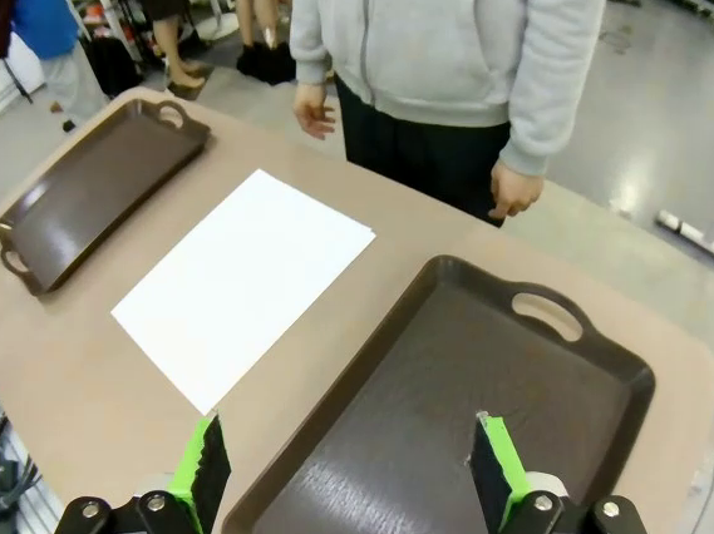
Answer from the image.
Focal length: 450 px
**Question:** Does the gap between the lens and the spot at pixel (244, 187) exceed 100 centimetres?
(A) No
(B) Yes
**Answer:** A

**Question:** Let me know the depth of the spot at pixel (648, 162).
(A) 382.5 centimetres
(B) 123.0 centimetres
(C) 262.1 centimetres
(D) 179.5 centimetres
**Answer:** D

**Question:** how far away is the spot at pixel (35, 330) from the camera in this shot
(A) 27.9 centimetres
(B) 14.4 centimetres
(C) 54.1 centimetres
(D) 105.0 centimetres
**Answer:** C

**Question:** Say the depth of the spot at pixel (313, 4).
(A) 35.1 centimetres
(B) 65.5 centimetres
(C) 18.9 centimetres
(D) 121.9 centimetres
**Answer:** B

